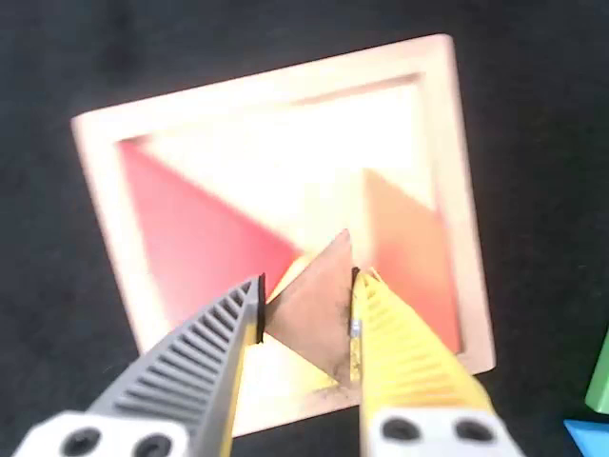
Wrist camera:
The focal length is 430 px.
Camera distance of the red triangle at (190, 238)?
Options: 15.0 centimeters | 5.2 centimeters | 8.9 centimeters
15.0 centimeters

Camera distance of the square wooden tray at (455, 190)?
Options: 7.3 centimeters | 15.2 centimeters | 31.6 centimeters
15.2 centimeters

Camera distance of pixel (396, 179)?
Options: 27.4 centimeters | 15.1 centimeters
15.1 centimeters

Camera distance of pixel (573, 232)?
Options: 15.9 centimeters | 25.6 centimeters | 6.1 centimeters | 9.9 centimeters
15.9 centimeters

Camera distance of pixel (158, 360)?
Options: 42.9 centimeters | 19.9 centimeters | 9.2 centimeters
9.2 centimeters

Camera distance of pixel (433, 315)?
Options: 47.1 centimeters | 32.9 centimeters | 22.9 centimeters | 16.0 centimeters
16.0 centimeters

